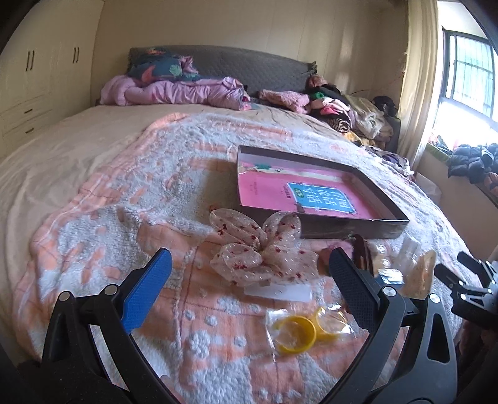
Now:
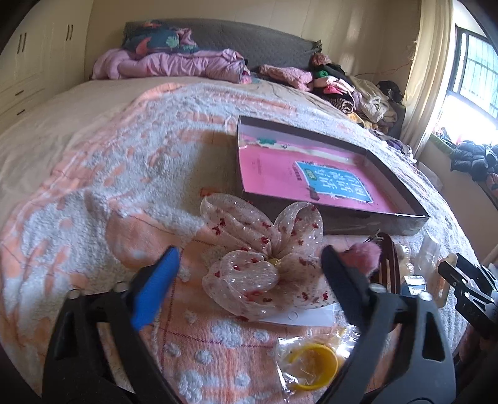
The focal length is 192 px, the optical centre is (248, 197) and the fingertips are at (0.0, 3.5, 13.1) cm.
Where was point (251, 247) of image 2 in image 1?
[245, 242]
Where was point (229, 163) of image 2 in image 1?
[231, 186]
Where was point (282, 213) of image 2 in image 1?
[268, 219]
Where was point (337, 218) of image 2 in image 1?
[318, 225]
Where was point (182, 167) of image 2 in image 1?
[193, 190]
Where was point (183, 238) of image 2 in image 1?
[198, 239]
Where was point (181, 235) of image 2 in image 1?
[196, 237]
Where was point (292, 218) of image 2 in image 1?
[276, 223]
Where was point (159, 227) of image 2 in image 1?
[180, 232]
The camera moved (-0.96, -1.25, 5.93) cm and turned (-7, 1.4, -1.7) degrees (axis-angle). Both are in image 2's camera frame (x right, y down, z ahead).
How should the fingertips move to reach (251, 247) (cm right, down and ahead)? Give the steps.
Match in image 1: (245, 242)
Lens distortion: small
Corrected for the turn = (245, 242) rotated by (7, -1.4, 1.7) degrees = (239, 218)
Parallax in y = 218 - 247 = -29 px
Pixels from centre = 218 - 197 = 21 px
Depth = (focal length · move down - pixels from centre · move ahead) / parallax = (192 · (-1.25) - 21 · 5.93) / (-29) = (-240 - 124.53) / (-29) = -364.53 / (-29) = 12.6 cm
Right of the camera = (x - centre x) · depth / focal length = (251 - 248) · 12.6 / 192 = 0.2 cm
Down from the camera = (y - centre y) · depth / focal length = (247 - 197) · 12.6 / 192 = 3.3 cm
From the fingertips = (right, down, depth) - fingertips = (0.2, 3.3, 12.6) - (0.0, 3.5, 13.1) = (0.2, -0.2, -0.5) cm
Would the fingertips close on that exact spot? yes
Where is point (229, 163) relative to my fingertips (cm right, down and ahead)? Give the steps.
Match in image 1: (231, 186)
Lens distortion: small
Corrected for the turn = (231, 186) rotated by (7, -1.4, 1.7) degrees = (227, 162)
Parallax in x = 227 - 229 = -2 px, too small to triangulate
Depth by eye ≈ 24.9 cm
Right of the camera = (x - centre x) · depth / focal length = (229 - 248) · 24.9 / 192 = -2.5 cm
Down from the camera = (y - centre y) · depth / focal length = (163 - 197) · 24.9 / 192 = -4.4 cm
From the fingertips = (right, down, depth) - fingertips = (-2.5, -4.4, 24.9) - (0.0, 3.5, 13.1) = (-2.5, -7.9, 11.8) cm
Would the fingertips close on that exact spot? no
